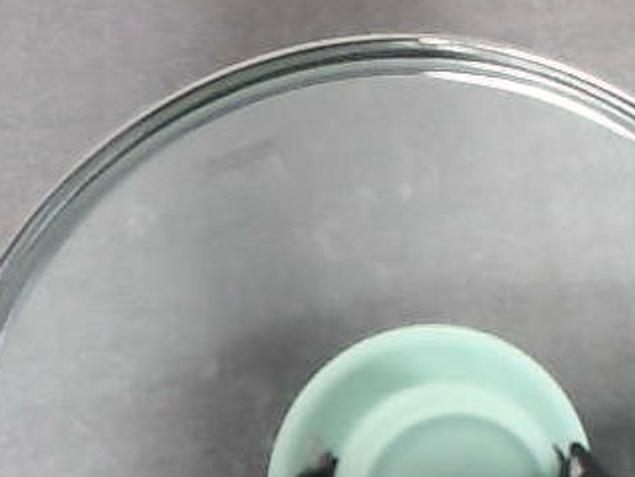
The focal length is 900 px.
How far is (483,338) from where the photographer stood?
4.54 inches

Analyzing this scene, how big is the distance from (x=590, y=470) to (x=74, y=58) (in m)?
0.378

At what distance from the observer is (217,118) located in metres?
0.158

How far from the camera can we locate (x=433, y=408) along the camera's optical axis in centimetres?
10.6

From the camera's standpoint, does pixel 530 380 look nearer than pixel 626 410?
Yes

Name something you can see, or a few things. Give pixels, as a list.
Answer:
- glass lid (397, 285)

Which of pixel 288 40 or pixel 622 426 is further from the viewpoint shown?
pixel 288 40

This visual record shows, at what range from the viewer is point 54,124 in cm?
42.9

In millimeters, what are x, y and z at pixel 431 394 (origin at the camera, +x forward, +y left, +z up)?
(106, -14, -19)

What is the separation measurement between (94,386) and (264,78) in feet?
0.779

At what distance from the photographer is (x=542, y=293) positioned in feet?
1.289

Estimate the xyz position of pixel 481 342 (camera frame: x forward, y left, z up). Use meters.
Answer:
(0.115, -0.021, -0.014)

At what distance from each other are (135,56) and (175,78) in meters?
0.021

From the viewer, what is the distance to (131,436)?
0.364 m

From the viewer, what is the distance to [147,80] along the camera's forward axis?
43.4 centimetres

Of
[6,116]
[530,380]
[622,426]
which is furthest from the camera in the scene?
[6,116]

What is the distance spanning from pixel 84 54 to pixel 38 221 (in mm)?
302

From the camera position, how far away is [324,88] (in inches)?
6.29
